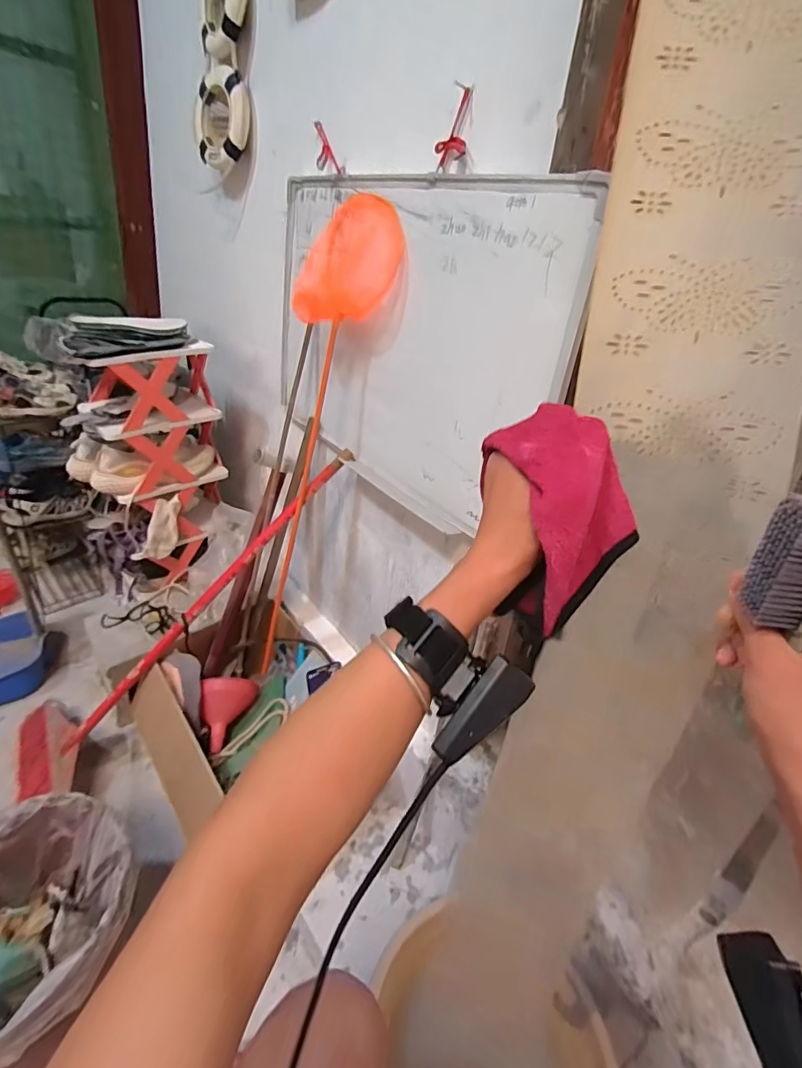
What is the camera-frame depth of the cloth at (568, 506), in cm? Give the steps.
Opposite edges: (539, 406), (565, 623)
Real span across the line of sight ≈ 14.8 cm
Span in the image = √((565 - 539)² + (623 - 406)²) = 219 px
Focal length ≈ 480 px
Distance = focal length × real span / span in the image = 480 × 14.8 / 219 = 32.4 cm
